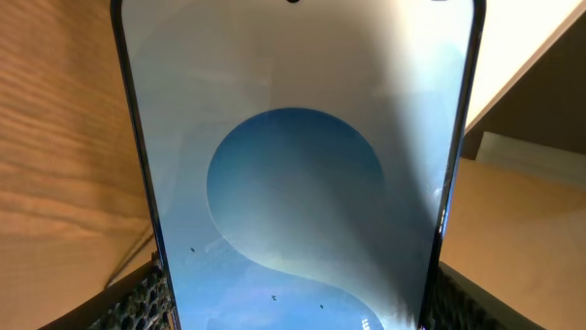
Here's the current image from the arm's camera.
Estimate depth: point 114,253. Use metres.
=> 0.340 metres.
Which is nearest the camera out of point 113,113 and point 313,268?
=> Point 313,268.
Range to point 453,285, in metres?
=> 0.076 metres.
